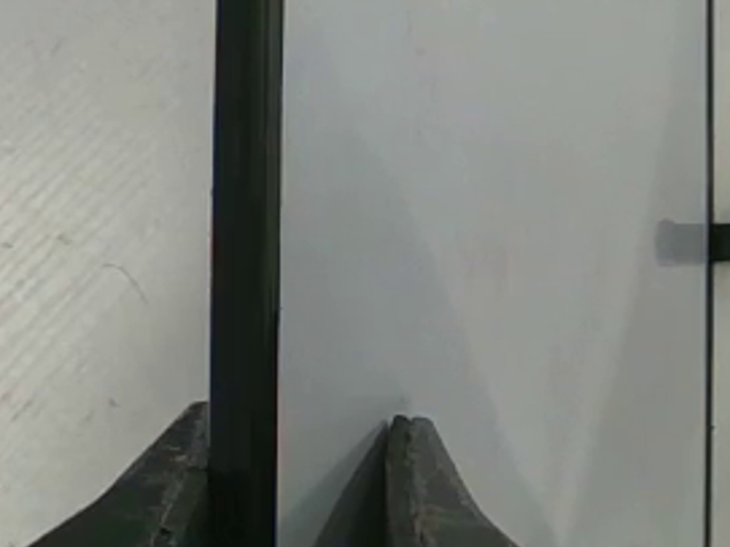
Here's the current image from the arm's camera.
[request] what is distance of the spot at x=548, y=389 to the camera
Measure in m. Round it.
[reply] Approximately 0.22 m
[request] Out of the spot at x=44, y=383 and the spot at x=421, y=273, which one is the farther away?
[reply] The spot at x=44, y=383
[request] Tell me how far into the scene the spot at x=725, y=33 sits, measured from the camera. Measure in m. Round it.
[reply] Approximately 0.41 m
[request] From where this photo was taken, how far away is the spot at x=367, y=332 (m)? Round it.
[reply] Approximately 0.14 m
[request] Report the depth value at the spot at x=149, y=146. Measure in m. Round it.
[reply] Approximately 0.37 m
